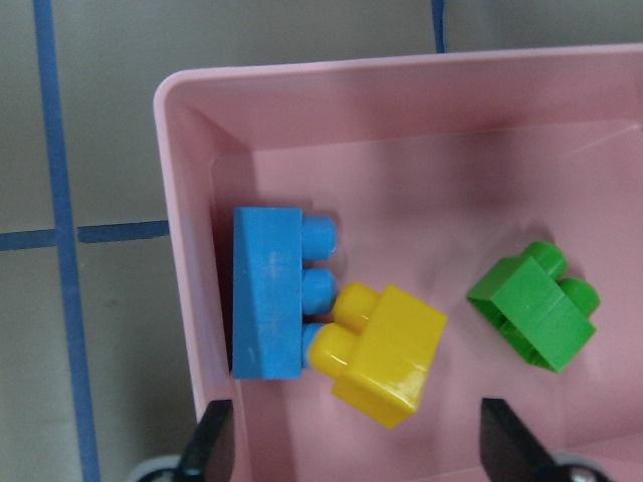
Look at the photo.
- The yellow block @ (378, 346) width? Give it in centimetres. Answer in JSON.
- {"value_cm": 5.7}
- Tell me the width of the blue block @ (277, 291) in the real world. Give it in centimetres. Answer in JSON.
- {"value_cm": 5.7}
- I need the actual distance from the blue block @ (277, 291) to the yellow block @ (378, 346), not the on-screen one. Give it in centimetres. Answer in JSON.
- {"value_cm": 6.2}
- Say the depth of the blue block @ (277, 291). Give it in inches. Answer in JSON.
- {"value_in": 10.1}
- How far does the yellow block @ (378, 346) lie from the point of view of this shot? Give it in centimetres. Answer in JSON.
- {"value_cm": 24.1}
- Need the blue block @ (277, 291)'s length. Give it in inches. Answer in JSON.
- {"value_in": 3.6}
